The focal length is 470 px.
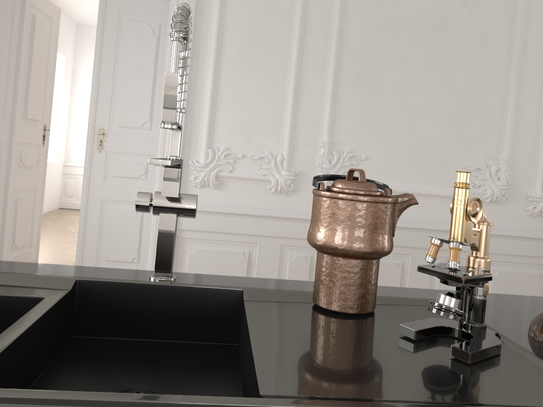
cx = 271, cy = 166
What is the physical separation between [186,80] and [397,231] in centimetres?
191

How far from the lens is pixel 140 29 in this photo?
3851 millimetres

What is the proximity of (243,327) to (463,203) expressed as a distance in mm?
466

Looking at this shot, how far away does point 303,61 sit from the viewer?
345 cm

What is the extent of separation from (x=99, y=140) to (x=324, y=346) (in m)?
3.46

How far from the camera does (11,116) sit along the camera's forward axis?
12.4 ft

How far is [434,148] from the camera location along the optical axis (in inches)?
141

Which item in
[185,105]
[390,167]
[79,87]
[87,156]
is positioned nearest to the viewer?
[185,105]

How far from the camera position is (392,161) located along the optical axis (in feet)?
11.6

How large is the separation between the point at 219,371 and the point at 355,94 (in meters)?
2.88

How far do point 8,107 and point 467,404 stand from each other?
3.97 meters

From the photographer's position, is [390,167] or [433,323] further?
[390,167]

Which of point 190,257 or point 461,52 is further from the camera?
point 461,52

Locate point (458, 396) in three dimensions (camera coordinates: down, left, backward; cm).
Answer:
(30, -24, -61)

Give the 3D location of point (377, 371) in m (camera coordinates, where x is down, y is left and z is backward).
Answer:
(0.29, -0.15, -0.67)

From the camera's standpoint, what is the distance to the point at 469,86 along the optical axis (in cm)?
359

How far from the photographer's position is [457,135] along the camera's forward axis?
3.59 meters

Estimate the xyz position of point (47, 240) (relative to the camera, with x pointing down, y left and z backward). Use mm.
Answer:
(874, 2628, -5511)

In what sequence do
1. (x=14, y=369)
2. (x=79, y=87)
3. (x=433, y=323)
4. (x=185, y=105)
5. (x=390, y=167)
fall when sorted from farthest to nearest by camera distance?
(x=79, y=87)
(x=390, y=167)
(x=185, y=105)
(x=433, y=323)
(x=14, y=369)

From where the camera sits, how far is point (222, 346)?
3.20 ft

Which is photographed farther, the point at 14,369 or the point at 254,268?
the point at 254,268

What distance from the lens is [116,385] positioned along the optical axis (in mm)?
784

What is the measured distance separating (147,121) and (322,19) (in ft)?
5.31
